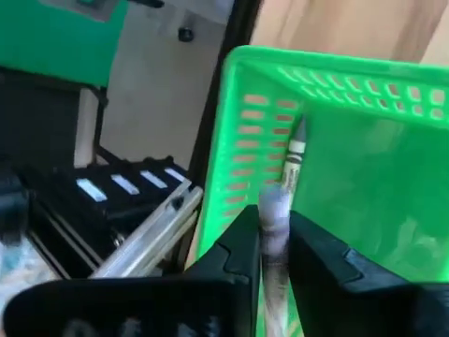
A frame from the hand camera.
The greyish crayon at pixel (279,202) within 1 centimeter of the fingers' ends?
No.
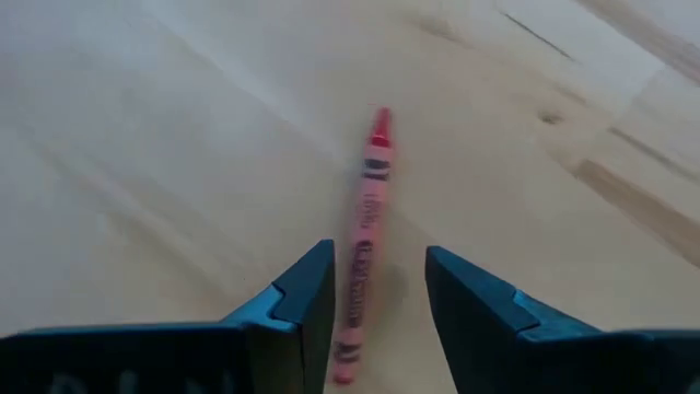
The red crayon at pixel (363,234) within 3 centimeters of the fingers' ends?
Yes.
